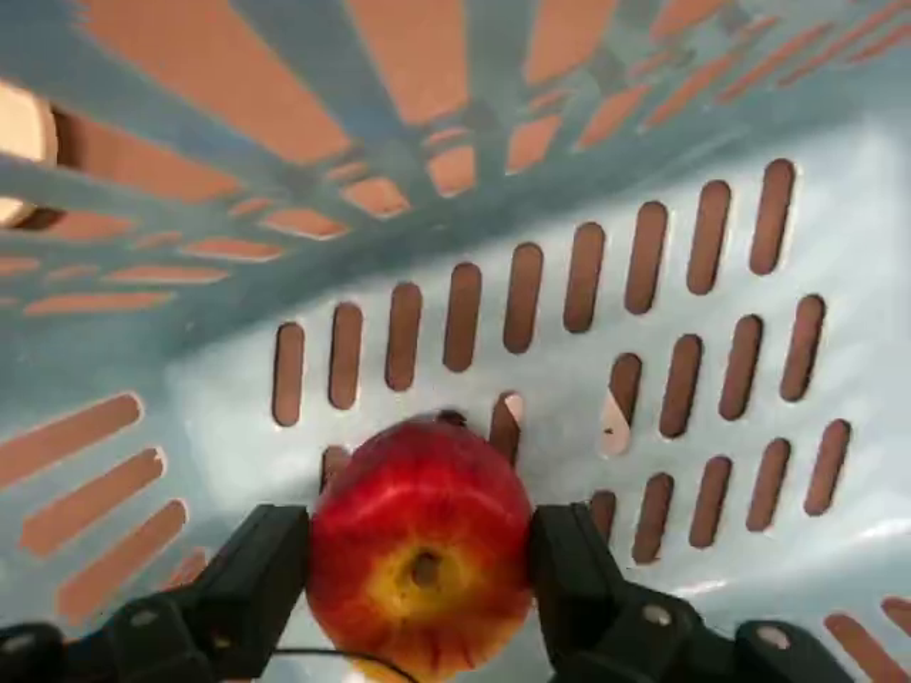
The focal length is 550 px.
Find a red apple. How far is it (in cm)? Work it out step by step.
Location: (419, 579)
Edges: (311, 550), (524, 550)
Span in the image = 524 − 311 = 213 px
Physical span ≈ 5.1 cm
Distance from the camera = focal length × physical span ÷ span in the image = 550 × 5.1 ÷ 213 = 13.2 cm
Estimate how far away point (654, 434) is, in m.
0.197
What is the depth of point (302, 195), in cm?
10.9
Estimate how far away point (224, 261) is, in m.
0.147
